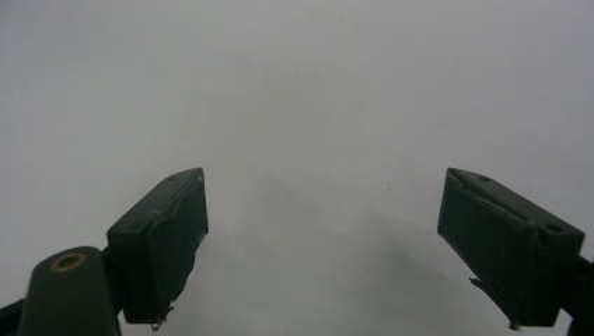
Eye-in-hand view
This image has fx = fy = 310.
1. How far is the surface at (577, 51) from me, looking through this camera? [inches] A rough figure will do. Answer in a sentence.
The surface at (577, 51) sits 7 in from the camera.
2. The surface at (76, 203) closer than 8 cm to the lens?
No
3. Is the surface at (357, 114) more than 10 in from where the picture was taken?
No
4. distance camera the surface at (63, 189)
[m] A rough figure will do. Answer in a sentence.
From the lens, the surface at (63, 189) is about 0.12 m away.
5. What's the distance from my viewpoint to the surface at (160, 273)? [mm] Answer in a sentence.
From the viewpoint of this photo, the surface at (160, 273) is 67 mm away.
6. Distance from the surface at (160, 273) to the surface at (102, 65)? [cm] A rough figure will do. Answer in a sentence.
Between the surface at (102, 65) and the surface at (160, 273), the distance is 13 cm.
